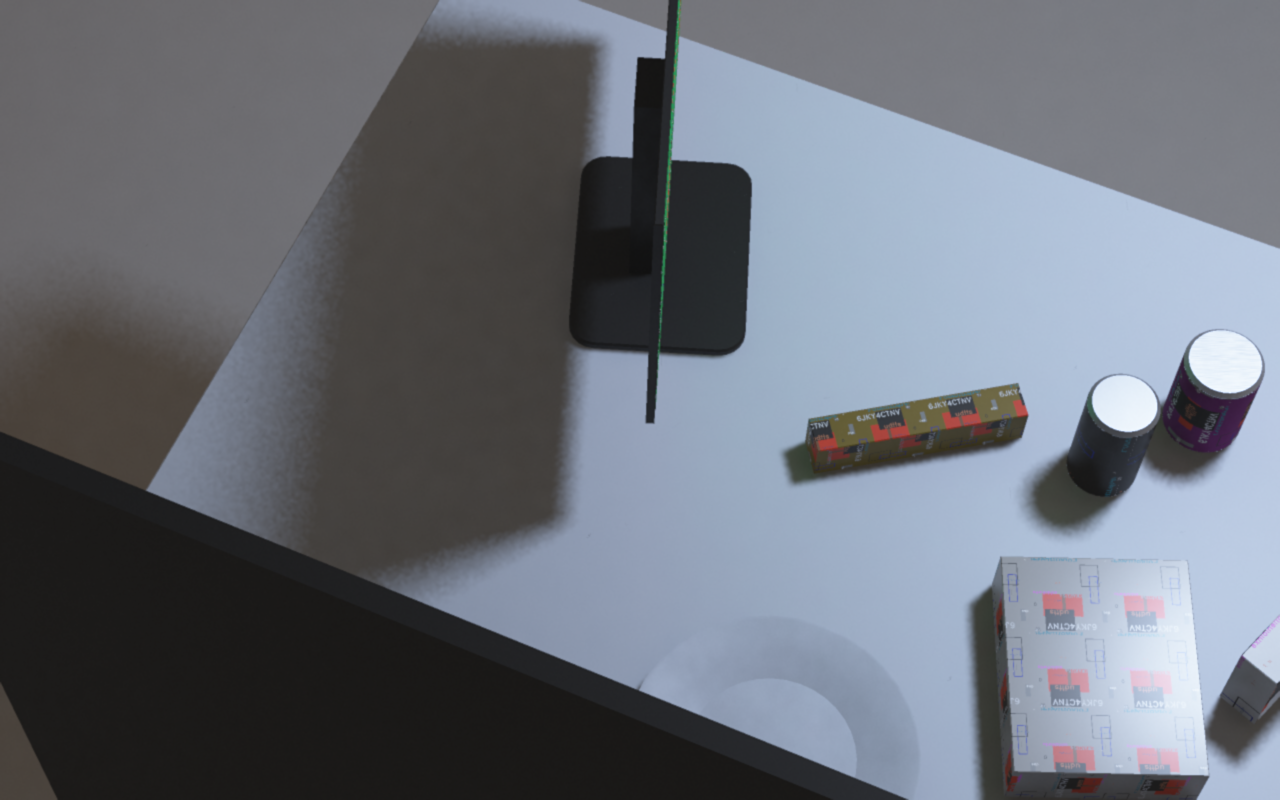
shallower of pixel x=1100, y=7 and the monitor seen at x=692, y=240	monitor seen at x=692, y=240
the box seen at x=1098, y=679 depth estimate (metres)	2.25
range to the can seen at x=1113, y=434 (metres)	2.30
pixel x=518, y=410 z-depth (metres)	2.44
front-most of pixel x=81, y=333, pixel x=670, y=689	pixel x=670, y=689
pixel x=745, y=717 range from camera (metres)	2.28
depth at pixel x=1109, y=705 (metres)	2.24
